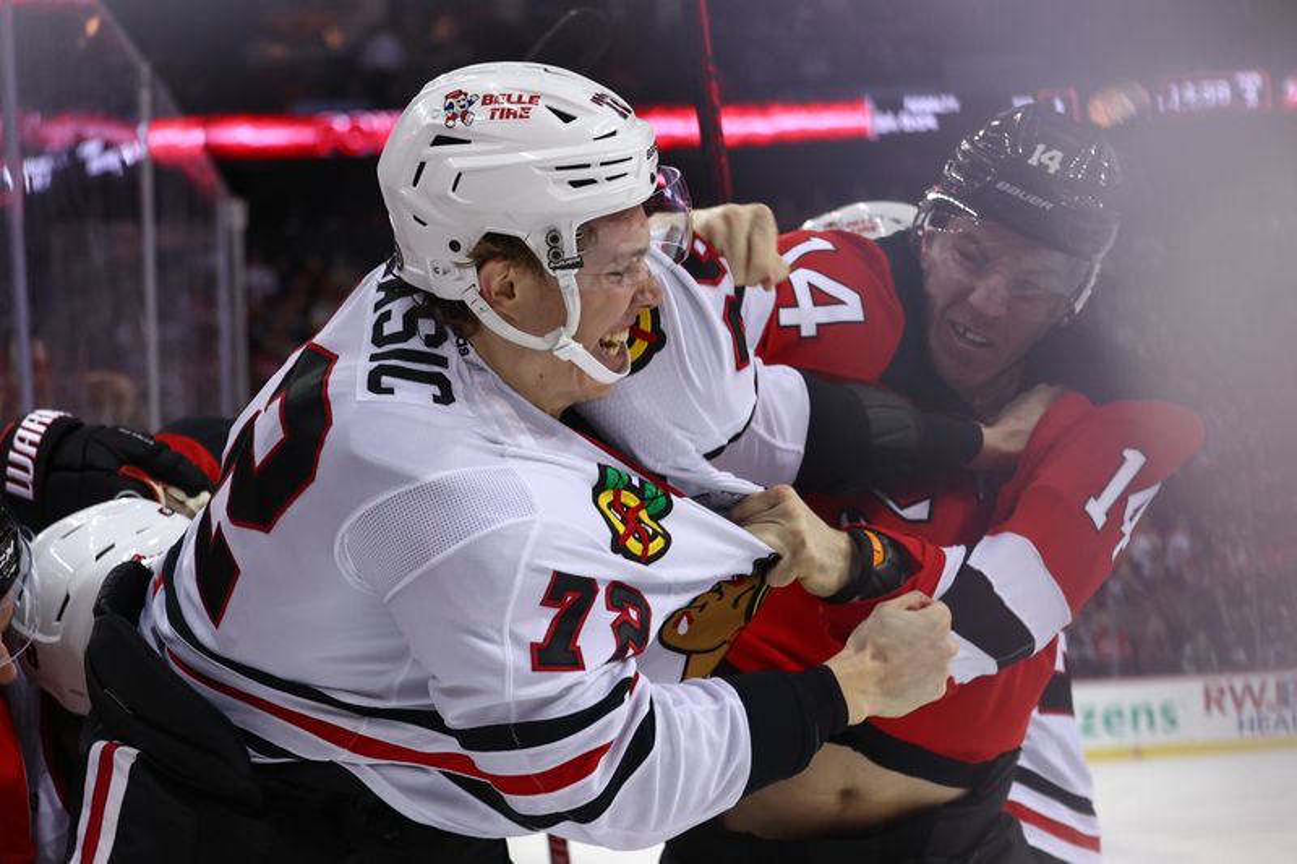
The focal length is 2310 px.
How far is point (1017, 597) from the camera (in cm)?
263.1
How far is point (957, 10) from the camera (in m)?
2.602
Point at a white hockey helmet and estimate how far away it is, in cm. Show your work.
Location: (521, 183)
Edge pixels: (378, 174), (686, 193)
Size in the image = √((686 - 378)² + (193 - 174)²) = 309 px
Real size ≈ 30.0 cm
Distance = focal length × real size / size in the image = 2310 × 30.0 / 309 = 224.3 cm
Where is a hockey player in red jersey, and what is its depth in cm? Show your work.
Location: (984, 521)
Edge pixels: (874, 858), (1010, 112)
Size in the image = √((1010 - 874)² + (858 - 112)²) = 758 px
Real size ≈ 88.6 cm
Distance = focal length × real size / size in the image = 2310 × 88.6 / 758 = 270.0 cm
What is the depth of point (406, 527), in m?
2.144
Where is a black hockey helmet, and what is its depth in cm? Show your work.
Location: (1035, 183)
Edge pixels: (947, 161), (1114, 206)
Size in the image = √((1114 - 947)² + (206 - 161)²) = 173 px
Real size ≈ 19.2 cm
Distance = focal length × real size / size in the image = 2310 × 19.2 / 173 = 256.4 cm
